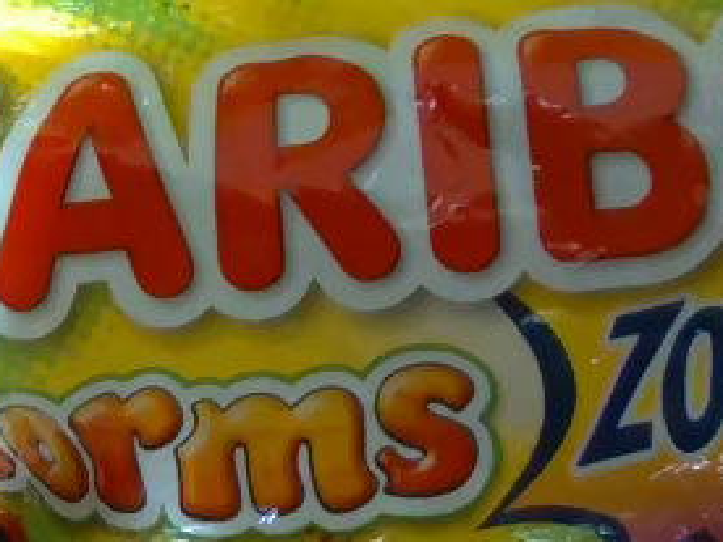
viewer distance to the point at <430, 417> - 3.0 in.
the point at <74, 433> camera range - 3.2 in.
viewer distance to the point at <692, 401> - 3.0 in.
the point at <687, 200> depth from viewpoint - 2.8 in.
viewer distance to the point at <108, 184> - 2.9 in.
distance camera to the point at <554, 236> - 2.8 in.
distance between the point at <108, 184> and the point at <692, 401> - 2.2 in.
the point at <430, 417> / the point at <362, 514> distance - 0.5 in.
